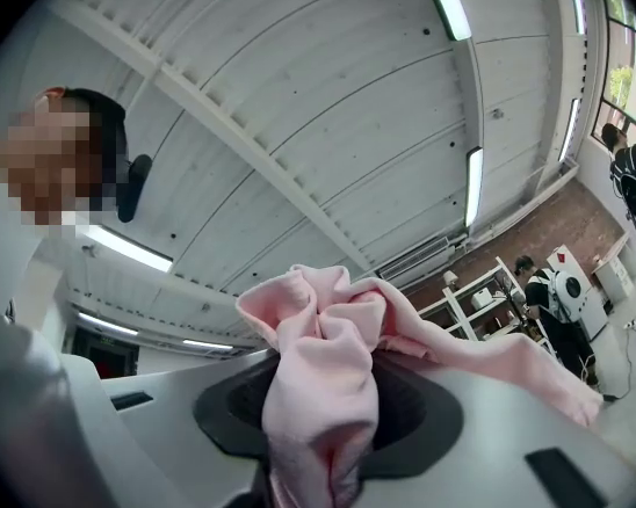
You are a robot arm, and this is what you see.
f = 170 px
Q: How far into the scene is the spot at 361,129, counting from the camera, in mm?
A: 1392 millimetres
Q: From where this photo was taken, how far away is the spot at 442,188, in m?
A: 2.060 metres
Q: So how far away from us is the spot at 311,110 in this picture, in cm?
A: 121.5 centimetres
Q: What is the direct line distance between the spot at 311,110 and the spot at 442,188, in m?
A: 2.001 metres
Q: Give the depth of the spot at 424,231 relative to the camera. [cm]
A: 272.3 centimetres
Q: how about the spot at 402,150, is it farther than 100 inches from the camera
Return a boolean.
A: false
